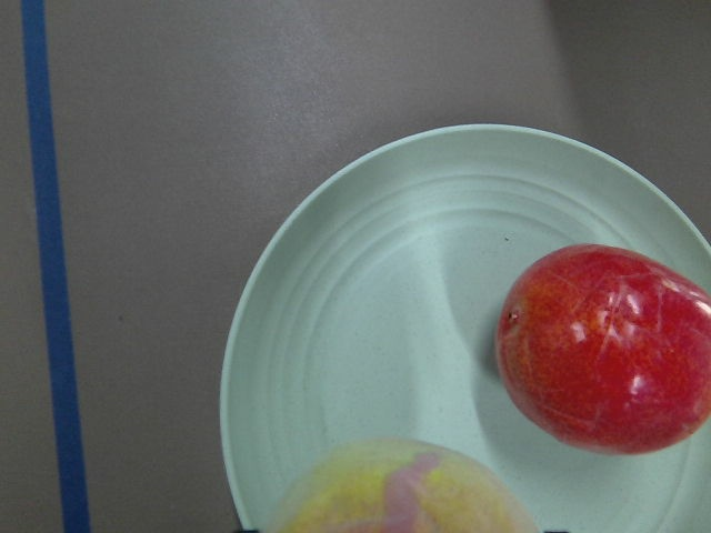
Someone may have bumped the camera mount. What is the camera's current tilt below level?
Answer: 78 degrees
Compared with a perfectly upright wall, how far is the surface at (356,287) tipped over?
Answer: 86 degrees
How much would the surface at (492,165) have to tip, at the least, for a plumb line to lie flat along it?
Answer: 59 degrees
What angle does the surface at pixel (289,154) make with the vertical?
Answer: 90 degrees
